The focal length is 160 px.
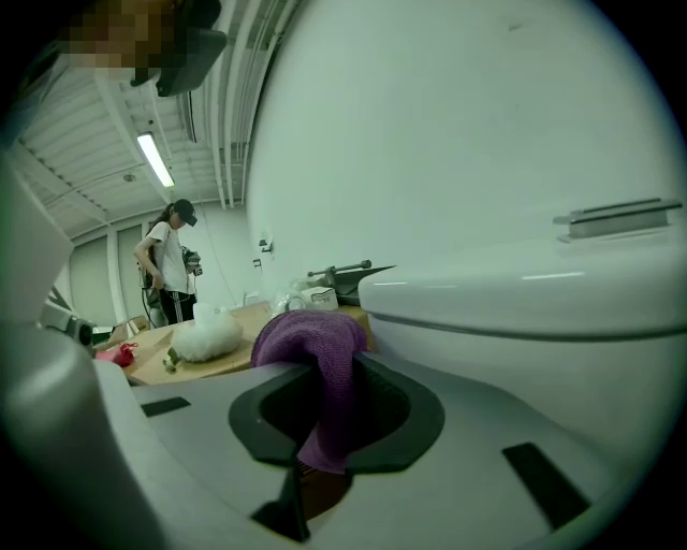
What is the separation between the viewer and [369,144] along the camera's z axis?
0.335 m

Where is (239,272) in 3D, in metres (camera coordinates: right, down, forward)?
(-2.213, 0.043, 3.201)

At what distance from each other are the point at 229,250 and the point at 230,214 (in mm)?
872

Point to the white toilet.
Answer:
(516,301)

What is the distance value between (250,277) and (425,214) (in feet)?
12.213

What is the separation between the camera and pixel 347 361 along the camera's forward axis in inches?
3.53

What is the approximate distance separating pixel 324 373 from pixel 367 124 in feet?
1.609

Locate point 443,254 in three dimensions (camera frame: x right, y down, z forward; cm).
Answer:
(18.4, -2.9, 26.2)

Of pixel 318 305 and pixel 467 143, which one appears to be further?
pixel 318 305

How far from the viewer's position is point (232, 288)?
121.73 inches

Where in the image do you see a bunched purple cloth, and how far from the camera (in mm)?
[312, 345], 90 mm

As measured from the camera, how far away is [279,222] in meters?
1.078

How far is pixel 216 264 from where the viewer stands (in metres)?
2.977

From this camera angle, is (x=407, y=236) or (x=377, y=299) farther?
(x=407, y=236)

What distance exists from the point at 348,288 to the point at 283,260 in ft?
2.796

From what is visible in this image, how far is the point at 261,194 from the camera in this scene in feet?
4.862

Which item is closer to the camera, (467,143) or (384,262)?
(467,143)

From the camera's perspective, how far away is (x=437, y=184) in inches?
9.46

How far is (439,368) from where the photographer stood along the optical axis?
0.082 metres
